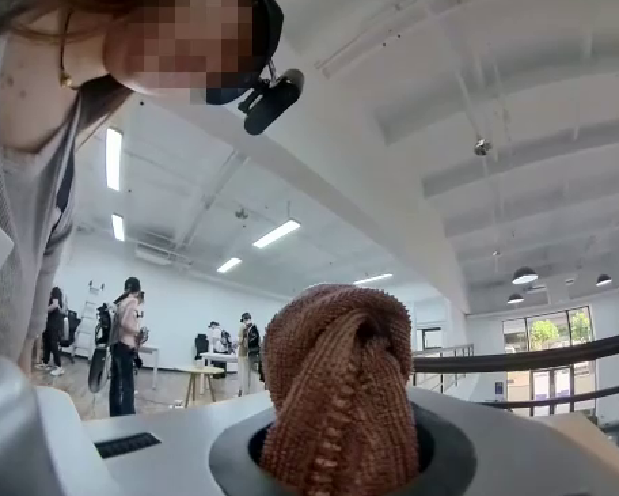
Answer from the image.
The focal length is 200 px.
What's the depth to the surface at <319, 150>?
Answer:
It's about 1509 millimetres away.
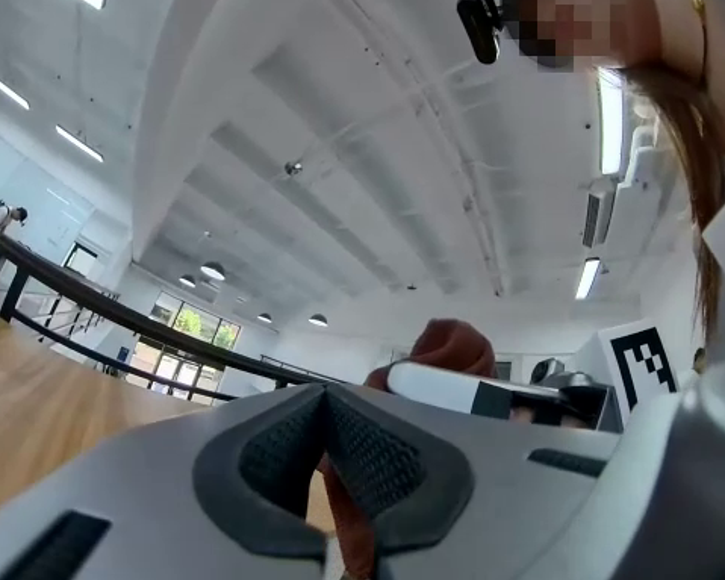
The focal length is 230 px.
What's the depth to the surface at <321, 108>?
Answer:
It's about 2223 millimetres away.
